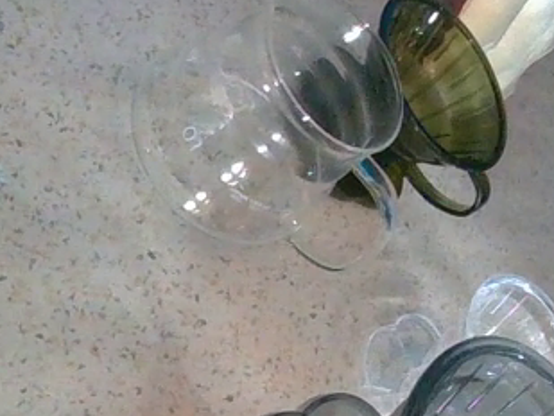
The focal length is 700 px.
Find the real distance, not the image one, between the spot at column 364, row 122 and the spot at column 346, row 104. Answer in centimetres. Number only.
1.3
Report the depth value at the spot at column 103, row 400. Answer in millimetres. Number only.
282
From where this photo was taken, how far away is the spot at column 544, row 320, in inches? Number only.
14.4
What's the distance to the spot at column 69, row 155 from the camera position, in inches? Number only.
12.2
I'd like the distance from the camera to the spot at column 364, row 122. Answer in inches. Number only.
12.2
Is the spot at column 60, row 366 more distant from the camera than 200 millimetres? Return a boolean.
true
